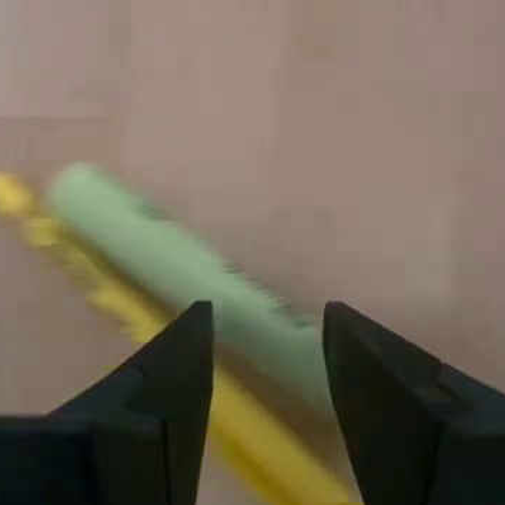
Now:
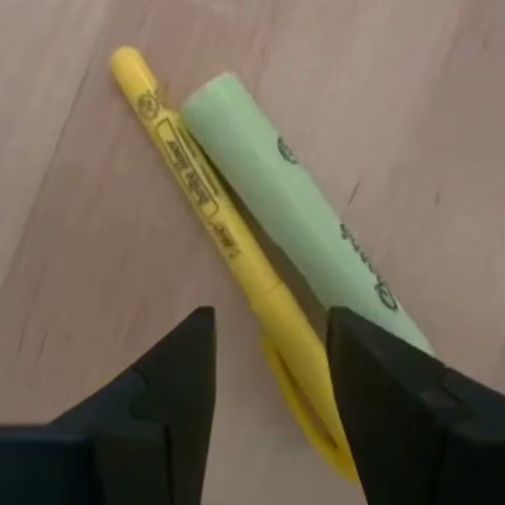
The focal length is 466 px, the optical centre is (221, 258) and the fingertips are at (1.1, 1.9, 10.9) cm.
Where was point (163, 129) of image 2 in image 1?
[41, 236]
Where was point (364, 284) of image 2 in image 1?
[262, 310]
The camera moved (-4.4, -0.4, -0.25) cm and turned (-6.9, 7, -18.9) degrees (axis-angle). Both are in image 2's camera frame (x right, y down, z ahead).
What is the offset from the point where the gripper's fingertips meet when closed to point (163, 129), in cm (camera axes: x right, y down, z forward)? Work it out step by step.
Same point in image 1: (41, 236)
Lens distortion: small
With the camera's turn undone = (41, 236) rotated by (6.9, -7, 18.9) degrees = (-4, 105)
Disparity in x = -4 - 163 = -167 px
Pixels from centre = -4 - 221 = -225 px
Depth = (focal length · move right - pixels from centre · move ahead) / disparity = (466 · (-4.4) - (-225) · (-0.25)) / (-167) = (-2050.4 - 56.25) / (-167) = -2106.65 / (-167) = 12.6 cm
Right of the camera = (x - centre x) · depth / focal length = (163 - 221) · 12.6 / 466 = -1.6 cm
Down from the camera = (y - centre y) · depth / focal length = (129 - 258) · 12.6 / 466 = -3.5 cm
From the fingertips = (right, down, depth) - fingertips = (-1.6, -3.5, 12.6) - (1.1, 1.9, 10.9) = (-2.7, -5.4, 1.7) cm
If I closed now, would that point be between the fingertips? no
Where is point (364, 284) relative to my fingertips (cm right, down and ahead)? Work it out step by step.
Same point in image 1: (262, 310)
Lens distortion: small
With the camera's turn undone = (262, 310) rotated by (6.9, -7, 18.9) degrees = (196, 256)
Disparity in x = 196 - 364 = -168 px
Pixels from centre = 196 - 221 = -25 px
Depth = (focal length · move right - pixels from centre · move ahead) / disparity = (466 · (-4.4) - (-25) · (-0.25)) / (-168) = (-2050.4 - 6.25) / (-168) = -2056.65 / (-168) = 12.2 cm
Right of the camera = (x - centre x) · depth / focal length = (364 - 221) · 12.2 / 466 = 3.7 cm
Down from the camera = (y - centre y) · depth / focal length = (284 - 258) · 12.2 / 466 = 0.7 cm
From the fingertips = (right, down, depth) - fingertips = (3.7, 0.7, 12.2) - (1.1, 1.9, 10.9) = (2.6, -1.2, 1.3) cm
If I closed now, would that point be between the fingertips? no
